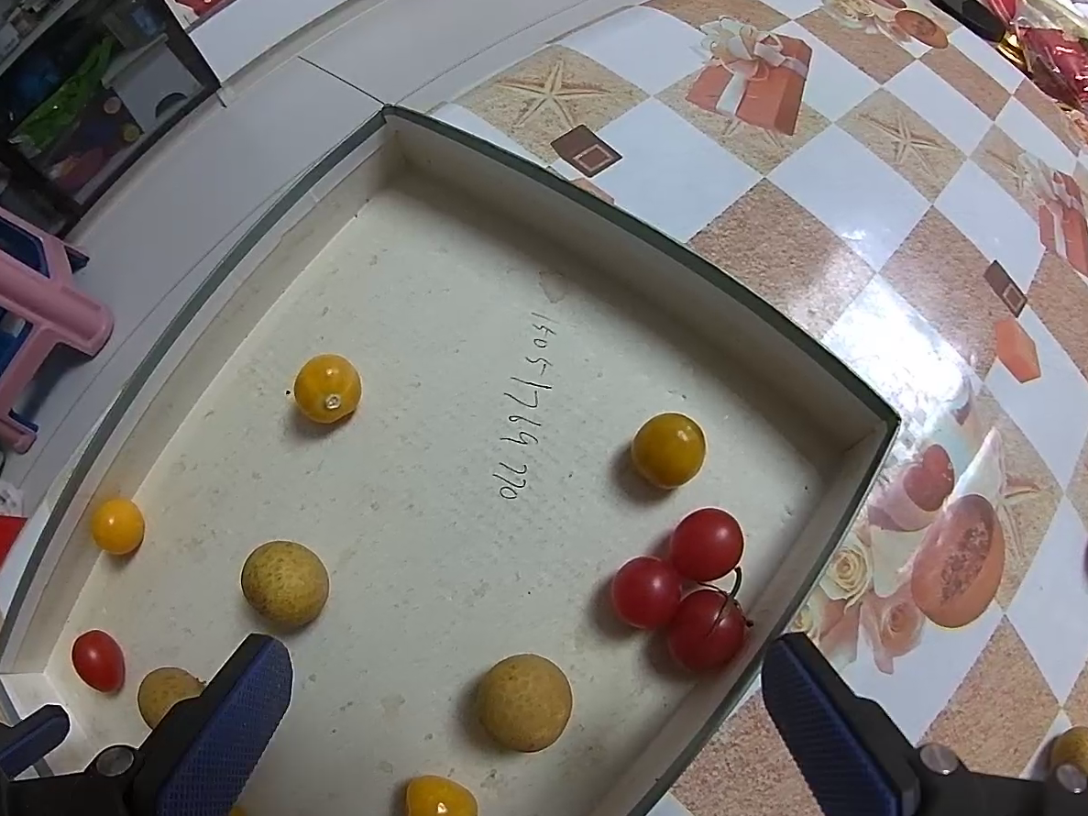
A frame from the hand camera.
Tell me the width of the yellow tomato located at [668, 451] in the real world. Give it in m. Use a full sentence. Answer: A gripper closing on the yellow tomato located at [668, 451] needs an opening of about 0.022 m.
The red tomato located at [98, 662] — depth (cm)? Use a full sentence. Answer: The z-distance from the camera to the red tomato located at [98, 662] is 15.9 cm.
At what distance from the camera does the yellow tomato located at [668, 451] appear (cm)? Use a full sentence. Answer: In camera coordinates, the yellow tomato located at [668, 451] has a depth of 15.5 cm.
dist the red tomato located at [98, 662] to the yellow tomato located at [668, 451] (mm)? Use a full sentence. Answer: The red tomato located at [98, 662] and the yellow tomato located at [668, 451] are 215 mm apart.
